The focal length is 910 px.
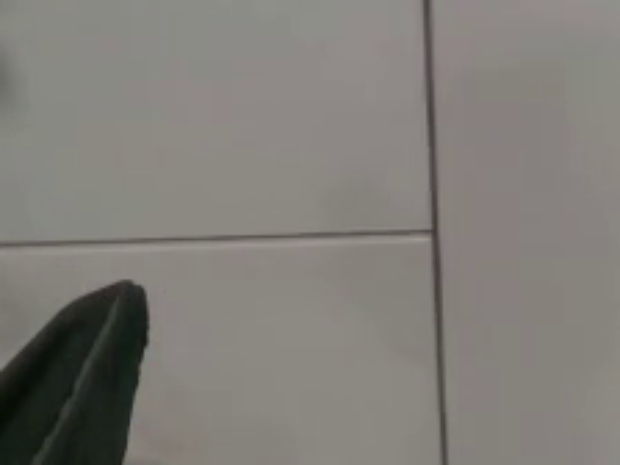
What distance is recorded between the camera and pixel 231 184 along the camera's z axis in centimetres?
34.7

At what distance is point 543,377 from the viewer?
379 mm

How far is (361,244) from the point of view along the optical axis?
353mm

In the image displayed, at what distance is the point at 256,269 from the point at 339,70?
0.089m

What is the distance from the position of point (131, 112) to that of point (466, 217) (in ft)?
0.414

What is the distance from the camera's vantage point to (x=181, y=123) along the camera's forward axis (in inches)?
13.27

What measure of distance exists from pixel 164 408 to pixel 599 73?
9.18 inches

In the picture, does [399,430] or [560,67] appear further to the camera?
[399,430]

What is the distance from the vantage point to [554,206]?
333 mm

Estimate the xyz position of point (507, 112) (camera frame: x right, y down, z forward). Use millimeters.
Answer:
(69, -41, 315)

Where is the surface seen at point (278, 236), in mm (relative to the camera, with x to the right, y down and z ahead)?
(-11, 2, 359)

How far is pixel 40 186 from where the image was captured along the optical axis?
0.362m

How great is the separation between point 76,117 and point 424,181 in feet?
0.415

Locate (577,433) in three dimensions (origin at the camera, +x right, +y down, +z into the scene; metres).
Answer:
(0.121, 0.091, 0.395)

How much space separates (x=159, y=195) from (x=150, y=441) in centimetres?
13.0

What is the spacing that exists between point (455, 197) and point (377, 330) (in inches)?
2.74

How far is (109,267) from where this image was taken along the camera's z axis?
37.2cm

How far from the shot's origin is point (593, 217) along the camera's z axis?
13.16 inches

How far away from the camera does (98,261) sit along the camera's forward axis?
1.225ft

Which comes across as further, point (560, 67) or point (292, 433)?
point (292, 433)
